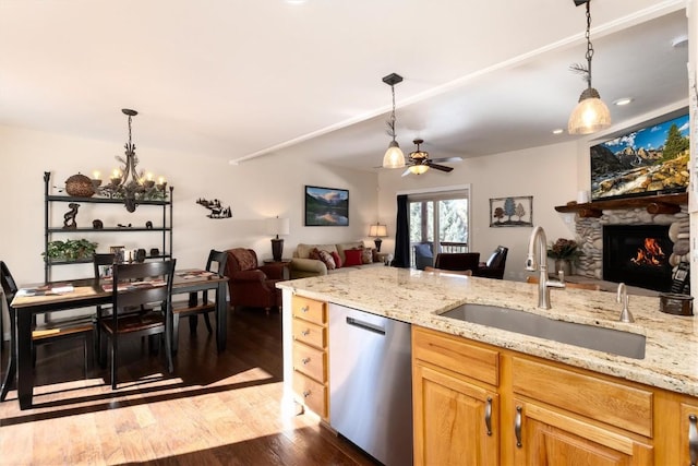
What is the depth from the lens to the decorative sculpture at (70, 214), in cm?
437.5
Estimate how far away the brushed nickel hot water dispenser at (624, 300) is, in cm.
138.5
